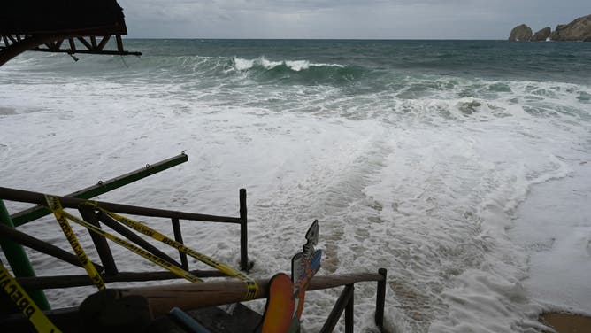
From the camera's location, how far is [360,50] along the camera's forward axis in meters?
64.2

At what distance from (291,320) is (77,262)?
1.78m

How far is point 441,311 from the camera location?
4180 mm

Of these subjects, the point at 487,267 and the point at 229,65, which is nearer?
the point at 487,267

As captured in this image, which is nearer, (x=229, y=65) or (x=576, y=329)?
(x=576, y=329)

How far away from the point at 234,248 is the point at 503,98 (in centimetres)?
1833

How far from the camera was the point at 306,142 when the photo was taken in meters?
10.4

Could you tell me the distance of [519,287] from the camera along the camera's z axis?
14.9 ft

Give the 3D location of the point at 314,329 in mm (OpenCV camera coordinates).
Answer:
(233, 1998, 3885)

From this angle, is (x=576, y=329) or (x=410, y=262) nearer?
(x=576, y=329)

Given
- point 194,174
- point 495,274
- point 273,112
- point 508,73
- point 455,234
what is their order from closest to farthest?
point 495,274 < point 455,234 < point 194,174 < point 273,112 < point 508,73

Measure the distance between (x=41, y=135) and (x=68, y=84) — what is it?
12.7 meters

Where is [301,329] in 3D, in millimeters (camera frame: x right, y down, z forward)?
(70, 1975, 3861)

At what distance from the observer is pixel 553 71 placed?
94.3 ft

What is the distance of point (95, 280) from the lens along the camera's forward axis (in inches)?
59.7

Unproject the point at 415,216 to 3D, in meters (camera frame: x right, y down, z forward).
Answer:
(2.39, 1.00, 6.33)

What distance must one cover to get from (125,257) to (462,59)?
152ft

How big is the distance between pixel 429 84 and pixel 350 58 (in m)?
22.2

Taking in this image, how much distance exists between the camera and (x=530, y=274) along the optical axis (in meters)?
4.79

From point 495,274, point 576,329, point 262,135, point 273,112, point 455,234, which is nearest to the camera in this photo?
point 576,329

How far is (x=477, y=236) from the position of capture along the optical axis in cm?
570

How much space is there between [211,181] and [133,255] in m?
2.91

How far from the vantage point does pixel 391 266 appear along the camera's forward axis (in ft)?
16.3
